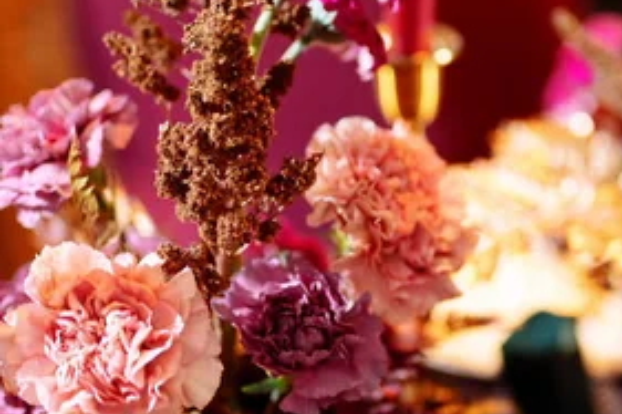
Of point (277, 315) and the gold candlestick holder, which is a longer way from the camera?
Answer: The gold candlestick holder is more distant.
Tell me how far into the scene point (403, 160) sits, measured from the camera. Give it in meters.
Answer: Somewhere near 0.804 metres.
Depth estimate for the pink carnation at (390, 215), please. Give it in meters.
Answer: Close to 0.788 metres.
How far off is point (100, 390) from whoever took this picture? Give it in meters.
Answer: Maybe 0.737 metres.
From this vantage point, how far off is point (85, 406)? Give it in meters.
Answer: Roughly 0.736 metres from the viewpoint.
Next, the distance between the gold candlestick holder at (417, 80) and the pink carnation at (390, 215). Give it in meters.
Answer: It's about 0.136 metres.
